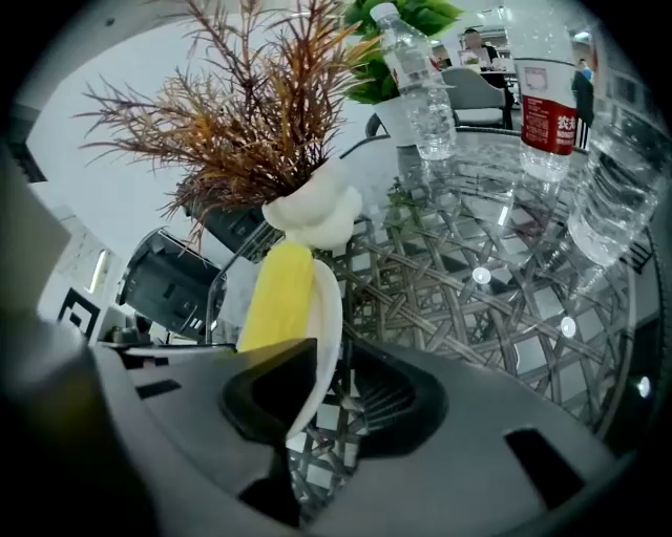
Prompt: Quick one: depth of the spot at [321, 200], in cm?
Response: 13.8 cm

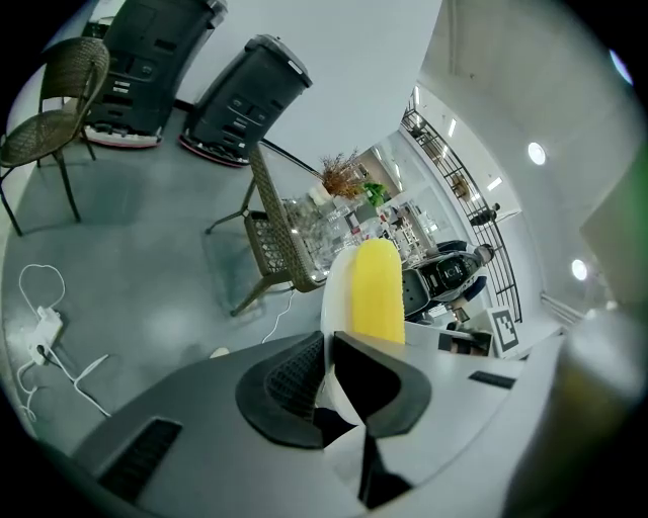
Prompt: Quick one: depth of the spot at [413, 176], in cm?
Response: 429.4 cm

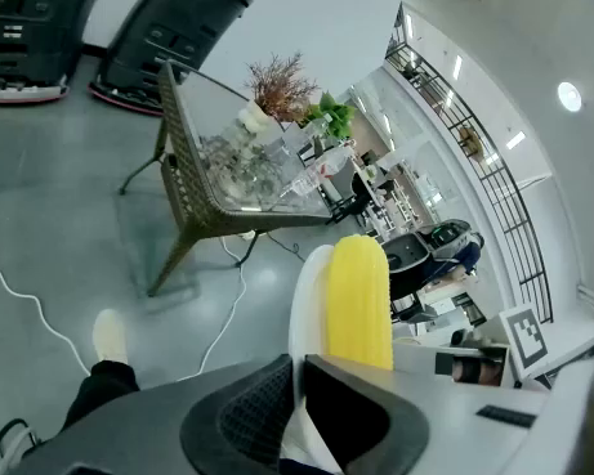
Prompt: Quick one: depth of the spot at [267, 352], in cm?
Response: 98.7 cm

